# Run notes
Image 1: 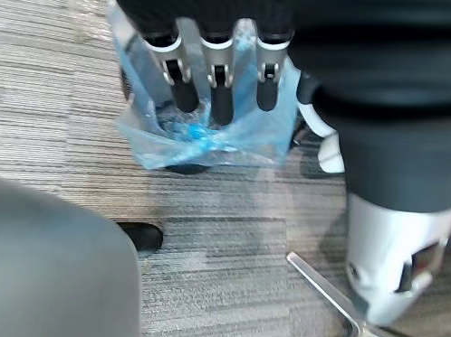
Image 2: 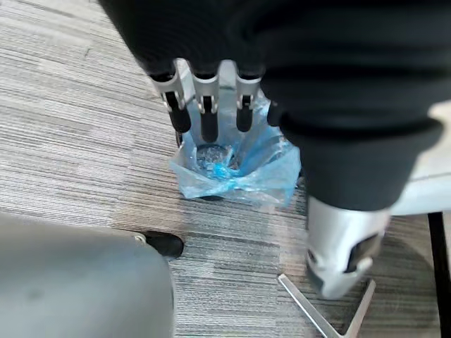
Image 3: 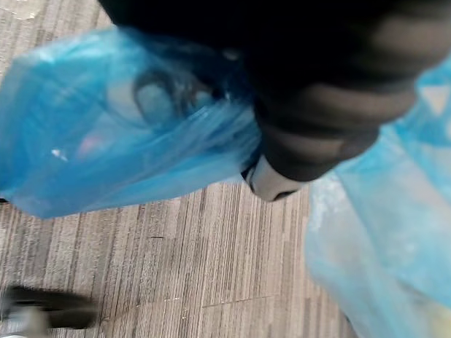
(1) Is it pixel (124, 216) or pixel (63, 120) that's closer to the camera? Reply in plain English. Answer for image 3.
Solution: Comparing pixel (124, 216) and pixel (63, 120), the smaller distance from the camera belongs to pixel (63, 120).
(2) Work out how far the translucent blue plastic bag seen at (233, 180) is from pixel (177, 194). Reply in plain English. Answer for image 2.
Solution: The vector from the translucent blue plastic bag seen at (233, 180) to pixel (177, 194) has a length of 32.2 cm.
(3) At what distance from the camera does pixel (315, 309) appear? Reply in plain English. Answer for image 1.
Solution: Relative to the camera, pixel (315, 309) sits at a depth of 61.4 cm.
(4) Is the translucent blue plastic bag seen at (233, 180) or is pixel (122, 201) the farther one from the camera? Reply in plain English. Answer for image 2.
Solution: Ranking the translucent blue plastic bag seen at (233, 180) and pixel (122, 201) by depth, the farther comes out as pixel (122, 201).
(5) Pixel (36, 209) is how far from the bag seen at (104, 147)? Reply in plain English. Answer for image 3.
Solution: The direct distance between the bag seen at (104, 147) and pixel (36, 209) works out to 5.4 cm.
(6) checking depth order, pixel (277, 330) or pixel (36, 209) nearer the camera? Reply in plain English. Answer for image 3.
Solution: When pixel (277, 330) and pixel (36, 209) are compared by distance to the camera, the closer is pixel (36, 209).
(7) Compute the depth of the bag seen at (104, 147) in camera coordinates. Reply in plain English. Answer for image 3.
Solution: The distance from the camera to the bag seen at (104, 147) is 8.6 cm.
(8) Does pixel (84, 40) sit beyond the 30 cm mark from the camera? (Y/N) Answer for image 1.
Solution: Y
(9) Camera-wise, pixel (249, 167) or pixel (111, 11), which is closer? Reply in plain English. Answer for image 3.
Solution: Between pixel (249, 167) and pixel (111, 11), the one closer to the camera is pixel (111, 11).
